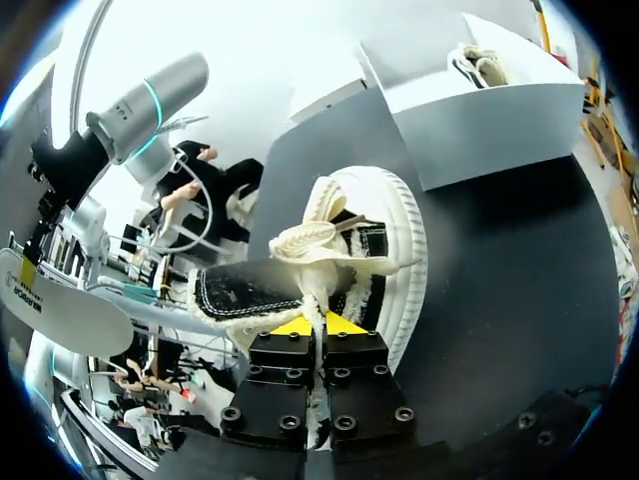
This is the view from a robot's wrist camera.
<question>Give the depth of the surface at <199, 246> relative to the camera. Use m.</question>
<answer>1.848</answer>
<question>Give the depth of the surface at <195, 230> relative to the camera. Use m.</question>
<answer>1.794</answer>
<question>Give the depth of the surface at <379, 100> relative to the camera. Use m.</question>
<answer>0.401</answer>
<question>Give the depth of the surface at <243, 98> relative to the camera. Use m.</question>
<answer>1.213</answer>
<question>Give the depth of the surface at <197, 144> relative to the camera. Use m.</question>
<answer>1.334</answer>
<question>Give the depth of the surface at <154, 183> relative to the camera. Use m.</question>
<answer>0.301</answer>
